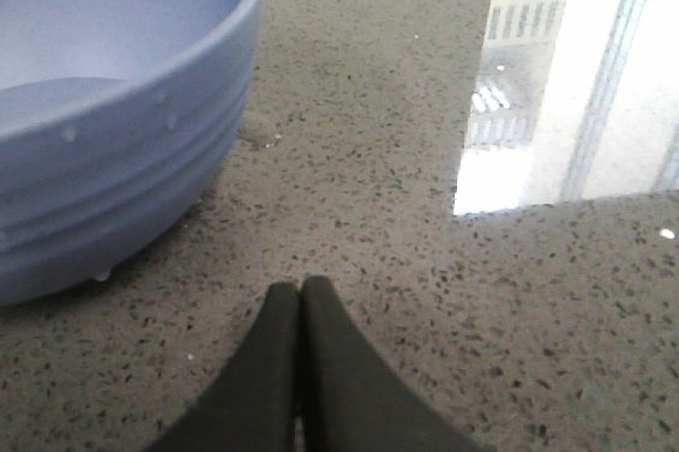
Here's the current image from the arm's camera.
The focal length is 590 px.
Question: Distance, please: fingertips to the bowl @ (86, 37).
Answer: ~15.6 cm

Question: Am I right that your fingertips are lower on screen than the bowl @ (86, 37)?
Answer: yes

